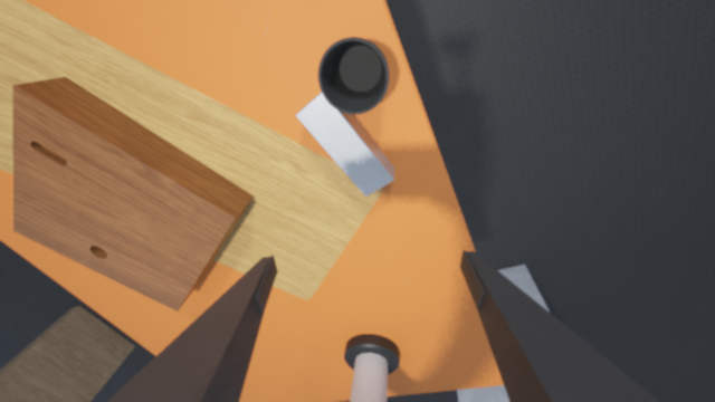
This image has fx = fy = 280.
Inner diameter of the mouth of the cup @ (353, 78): 4.7cm
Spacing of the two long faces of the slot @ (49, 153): 1.3cm
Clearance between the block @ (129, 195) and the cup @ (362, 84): 16.1cm
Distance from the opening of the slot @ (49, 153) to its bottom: 0.8cm
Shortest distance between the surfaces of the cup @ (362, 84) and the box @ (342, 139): 0.6cm
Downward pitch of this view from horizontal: 57°
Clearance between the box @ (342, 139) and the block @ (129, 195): 12.0cm
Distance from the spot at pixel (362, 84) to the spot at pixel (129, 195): 26.5cm
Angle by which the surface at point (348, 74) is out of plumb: 89°
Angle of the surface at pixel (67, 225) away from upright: 90°
